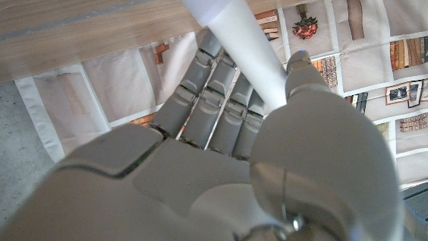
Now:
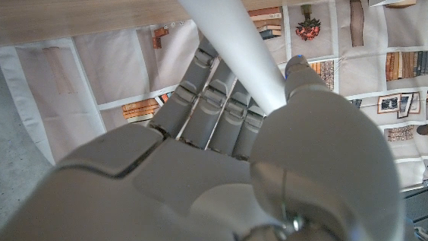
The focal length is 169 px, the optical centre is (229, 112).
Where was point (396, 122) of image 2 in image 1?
[407, 111]
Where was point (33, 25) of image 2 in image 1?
[46, 57]
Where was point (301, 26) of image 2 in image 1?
[298, 26]
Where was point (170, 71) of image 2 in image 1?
[172, 84]
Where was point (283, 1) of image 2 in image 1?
[277, 4]
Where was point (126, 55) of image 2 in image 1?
[131, 73]
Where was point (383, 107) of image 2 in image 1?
[392, 98]
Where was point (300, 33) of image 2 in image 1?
[298, 32]
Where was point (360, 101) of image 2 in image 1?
[366, 94]
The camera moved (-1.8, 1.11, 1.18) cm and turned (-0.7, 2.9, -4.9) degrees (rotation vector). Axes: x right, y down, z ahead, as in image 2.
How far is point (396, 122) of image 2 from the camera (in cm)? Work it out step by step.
In image 1: (407, 111)
Lens distortion: small
With the camera's turn undone = (407, 111) rotated by (0.7, -2.9, 4.9) degrees = (389, 123)
Disparity in x = 389 - 396 = -7 px, too small to triangulate
Depth by eye ≈ 72.6 cm
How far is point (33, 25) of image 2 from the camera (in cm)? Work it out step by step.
In image 1: (46, 57)
Lens distortion: small, but non-square pixels can throw off triangulation
Depth by eye ≈ 37.5 cm
